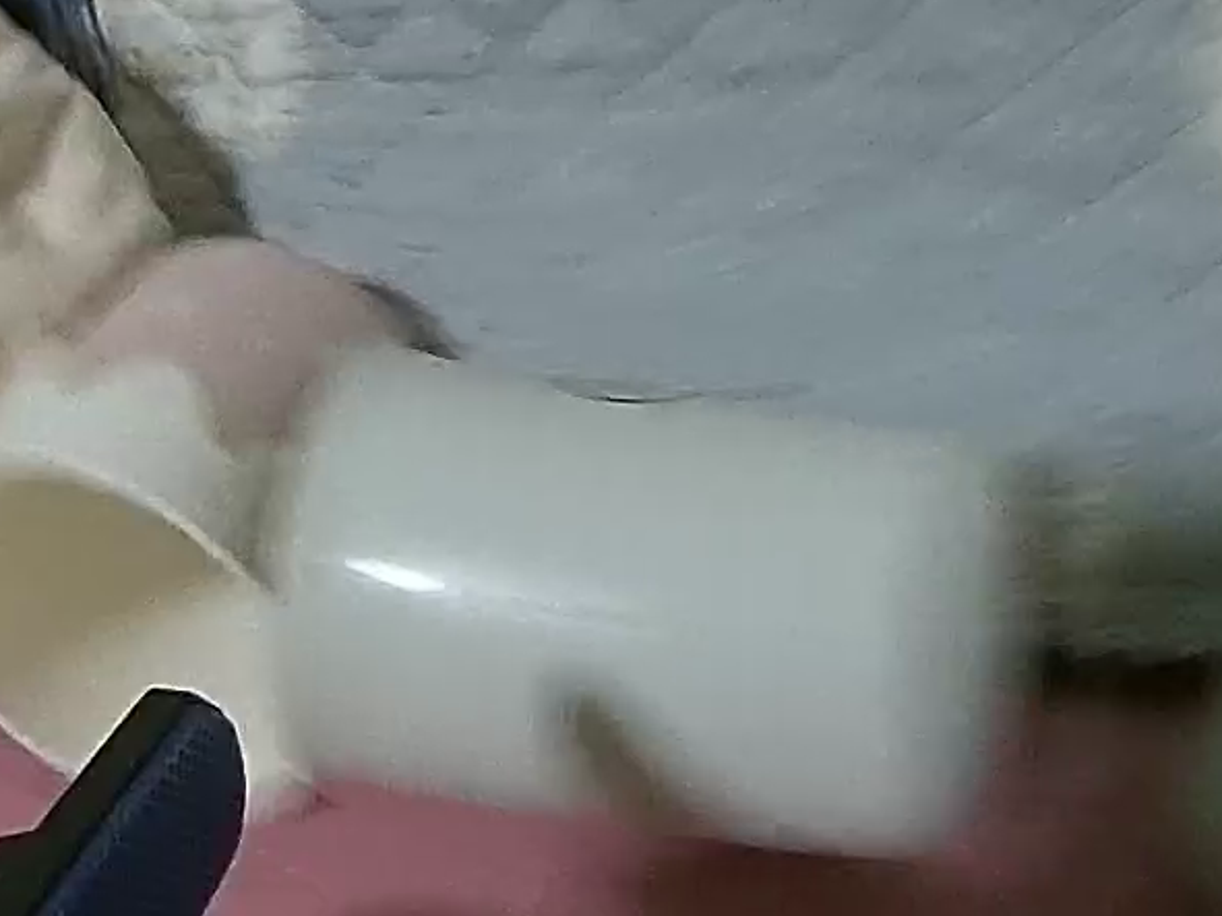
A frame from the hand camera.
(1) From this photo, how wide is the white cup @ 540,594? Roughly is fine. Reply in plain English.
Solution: The real-world width of the white cup @ 540,594 is close to 0.06 metres.
